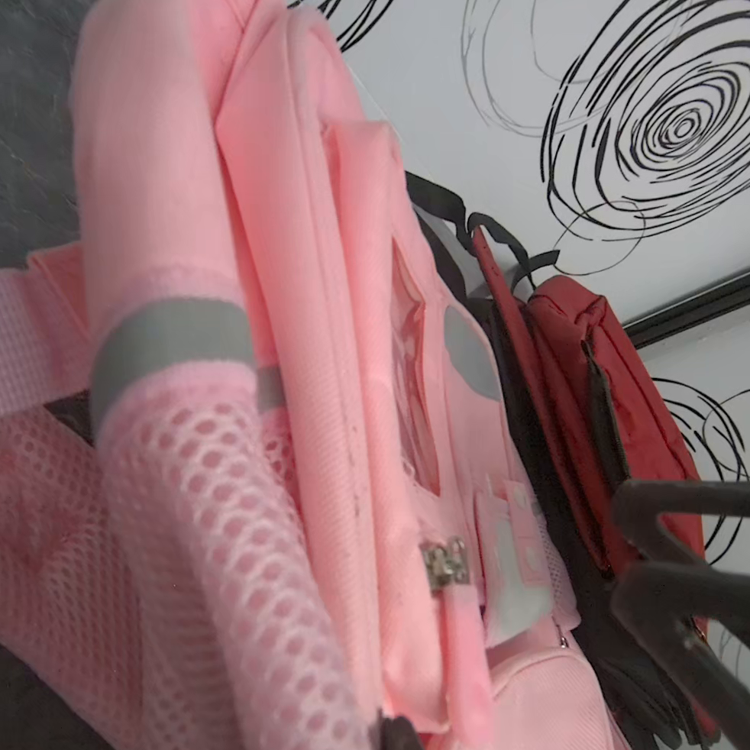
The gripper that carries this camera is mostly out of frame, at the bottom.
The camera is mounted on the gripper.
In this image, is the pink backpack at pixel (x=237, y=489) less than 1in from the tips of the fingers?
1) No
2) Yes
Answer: 1) No
